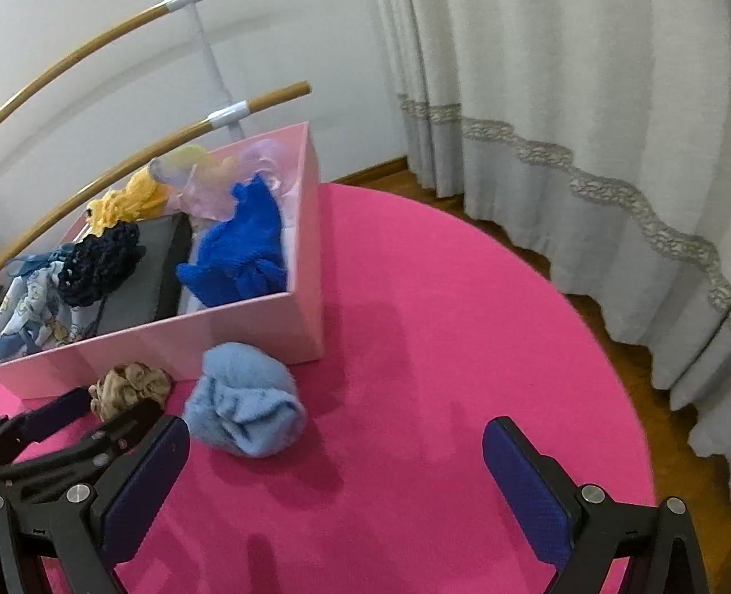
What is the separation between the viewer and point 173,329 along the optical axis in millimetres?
147

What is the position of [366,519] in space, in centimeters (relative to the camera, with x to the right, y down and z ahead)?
(0.2, 8.5, 11.6)

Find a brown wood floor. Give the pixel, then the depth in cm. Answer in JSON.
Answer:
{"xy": [634, 364], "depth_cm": 82.6}

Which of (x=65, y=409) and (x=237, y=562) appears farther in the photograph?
(x=65, y=409)

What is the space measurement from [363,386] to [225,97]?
4.046 ft

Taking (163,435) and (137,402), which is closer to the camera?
(163,435)

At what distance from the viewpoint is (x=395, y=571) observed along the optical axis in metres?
0.10

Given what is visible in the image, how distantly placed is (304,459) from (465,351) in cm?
9.0

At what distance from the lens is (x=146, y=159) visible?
3.101ft

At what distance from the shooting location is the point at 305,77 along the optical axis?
50.56 inches

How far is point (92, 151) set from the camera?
3.361 ft

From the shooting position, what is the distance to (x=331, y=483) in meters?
0.13

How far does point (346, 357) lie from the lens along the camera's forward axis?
17.2 centimetres

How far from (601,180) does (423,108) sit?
2.608 feet

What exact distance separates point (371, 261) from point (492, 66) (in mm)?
1038

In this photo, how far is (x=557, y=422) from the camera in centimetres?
12.9

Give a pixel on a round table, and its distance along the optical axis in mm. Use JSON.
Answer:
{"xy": [451, 323], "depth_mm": 177}

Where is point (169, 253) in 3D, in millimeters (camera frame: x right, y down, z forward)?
(-137, -33, 219)

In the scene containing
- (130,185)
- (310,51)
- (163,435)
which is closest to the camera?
(163,435)
